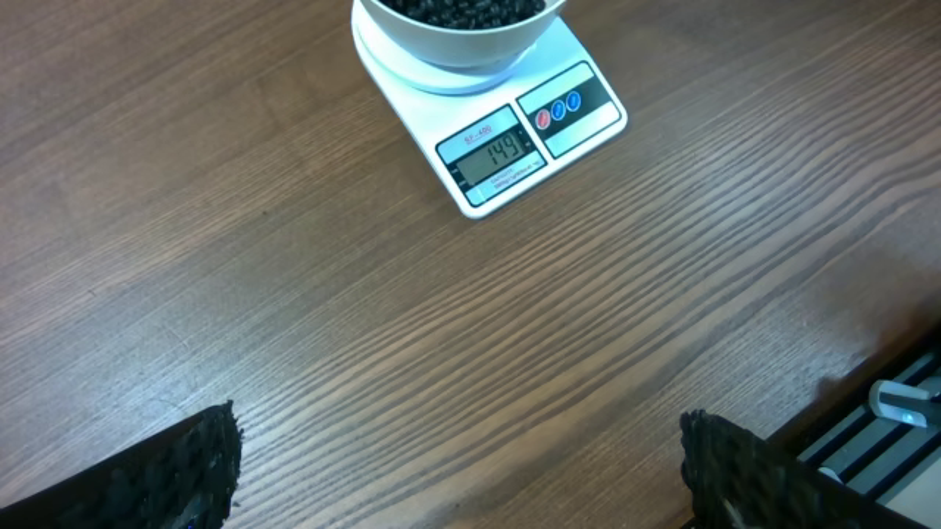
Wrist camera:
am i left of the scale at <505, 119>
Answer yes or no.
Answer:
yes
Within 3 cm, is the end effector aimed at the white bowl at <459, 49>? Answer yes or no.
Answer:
no
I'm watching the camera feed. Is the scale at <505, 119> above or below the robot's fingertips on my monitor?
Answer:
above
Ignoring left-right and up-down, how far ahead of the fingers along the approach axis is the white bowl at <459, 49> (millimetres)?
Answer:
252 mm
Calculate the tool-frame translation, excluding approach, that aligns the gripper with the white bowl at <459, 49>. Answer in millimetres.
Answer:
left 8 mm and up 63 mm
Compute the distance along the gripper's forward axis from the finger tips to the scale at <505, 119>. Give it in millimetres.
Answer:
295 mm
